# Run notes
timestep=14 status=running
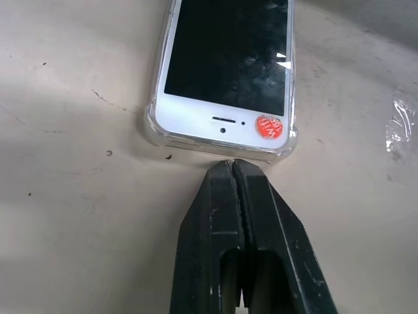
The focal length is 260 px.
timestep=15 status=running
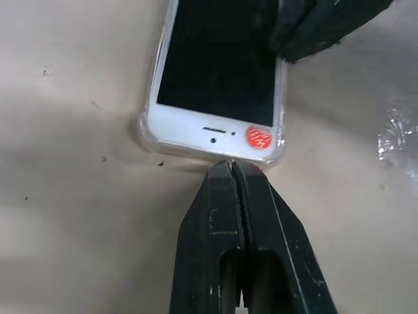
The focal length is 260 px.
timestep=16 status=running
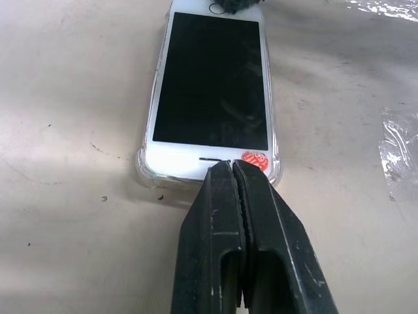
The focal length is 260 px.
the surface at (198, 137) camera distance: 11 cm
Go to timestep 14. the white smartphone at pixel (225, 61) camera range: 11 cm
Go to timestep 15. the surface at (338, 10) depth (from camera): 9 cm
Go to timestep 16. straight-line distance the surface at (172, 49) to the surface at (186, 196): 8 cm
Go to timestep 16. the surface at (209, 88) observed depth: 12 cm
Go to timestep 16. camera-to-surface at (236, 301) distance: 6 cm
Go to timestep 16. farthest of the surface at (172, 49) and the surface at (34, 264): the surface at (172, 49)
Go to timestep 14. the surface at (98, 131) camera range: 10 cm
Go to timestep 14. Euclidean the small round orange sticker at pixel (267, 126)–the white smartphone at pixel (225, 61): 3 cm
